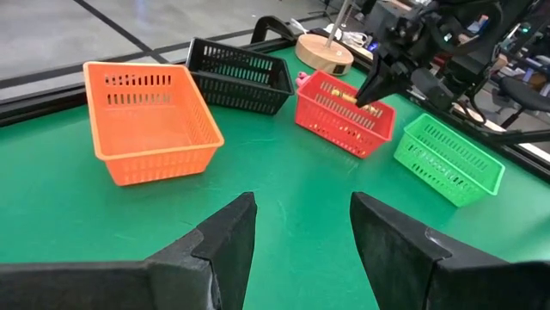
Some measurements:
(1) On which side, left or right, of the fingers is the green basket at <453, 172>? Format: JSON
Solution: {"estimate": "right"}
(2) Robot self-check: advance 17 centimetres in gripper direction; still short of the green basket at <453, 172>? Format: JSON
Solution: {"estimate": true}
